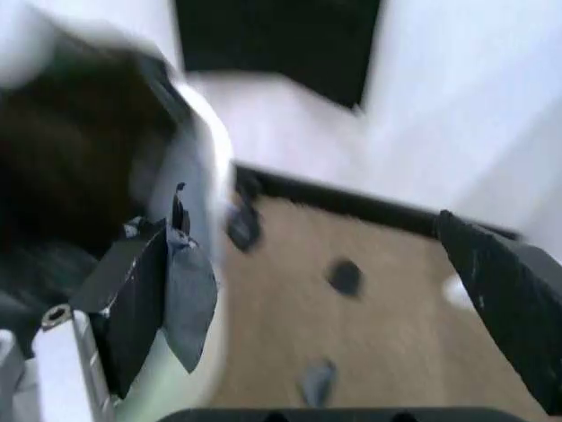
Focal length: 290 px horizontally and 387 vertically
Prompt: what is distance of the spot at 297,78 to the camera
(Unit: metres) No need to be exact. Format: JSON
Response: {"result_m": 0.46}

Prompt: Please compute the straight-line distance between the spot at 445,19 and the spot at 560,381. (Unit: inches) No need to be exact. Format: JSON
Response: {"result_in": 17}

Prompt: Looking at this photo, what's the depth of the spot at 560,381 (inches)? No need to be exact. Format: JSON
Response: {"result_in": 3}

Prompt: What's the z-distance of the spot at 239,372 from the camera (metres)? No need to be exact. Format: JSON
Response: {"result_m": 0.45}

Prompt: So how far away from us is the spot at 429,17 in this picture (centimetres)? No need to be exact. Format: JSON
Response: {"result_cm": 40}

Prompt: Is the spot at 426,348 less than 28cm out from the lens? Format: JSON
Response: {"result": false}

